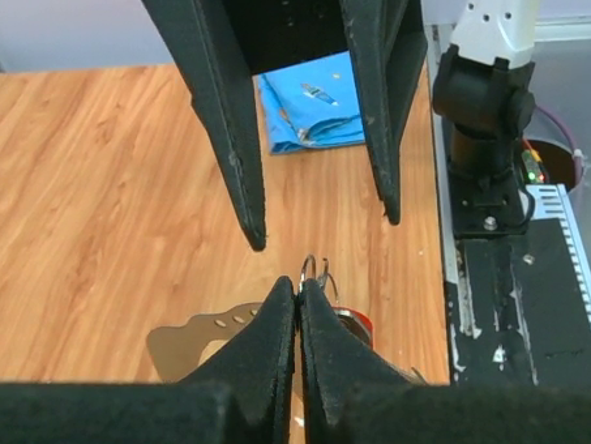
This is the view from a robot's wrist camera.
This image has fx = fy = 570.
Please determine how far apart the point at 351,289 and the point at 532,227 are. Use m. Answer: It's about 0.190 m.
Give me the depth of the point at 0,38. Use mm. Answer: That's 920 mm.
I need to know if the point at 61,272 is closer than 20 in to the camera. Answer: No.
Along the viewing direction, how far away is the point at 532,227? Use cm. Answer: Somewhere near 55.0 cm.
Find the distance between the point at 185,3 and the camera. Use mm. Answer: About 137 mm from the camera.
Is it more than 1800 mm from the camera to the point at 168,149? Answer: No.
